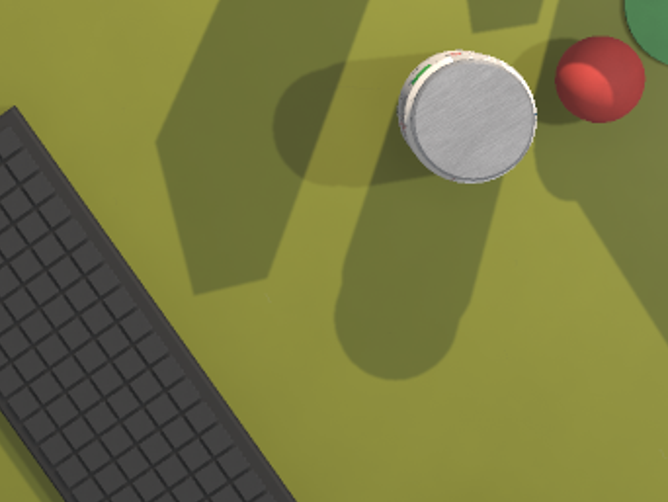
How far is the ball @ [600, 79] from where the picture was taken?
1: 469 millimetres 2: 718 millimetres 3: 1099 millimetres
3: 1099 millimetres
Between the keyboard @ [122, 417] and the jar @ [467, 116], what's the distance?
1: 1007 millimetres 2: 567 millimetres 3: 319 millimetres 4: 1789 millimetres
3: 319 millimetres
The point at [98, 331]: less than 2000 millimetres from camera?
1: No 2: Yes
2: Yes
depth from camera for the jar @ [467, 116]
1: 1053 millimetres 2: 579 millimetres 3: 319 millimetres
1: 1053 millimetres
Compute the depth of the keyboard @ [122, 417] in camera coordinates.
1: 2037 millimetres 2: 3561 millimetres 3: 1166 millimetres
3: 1166 millimetres
How far into the scene is the point at [262, 147], counting from the camera?
1: 364 millimetres 2: 2067 millimetres 3: 649 millimetres 4: 1158 millimetres
4: 1158 millimetres
From the camera, how far is the point at [499, 163]?
1: 1057 millimetres 2: 2219 millimetres
1: 1057 millimetres
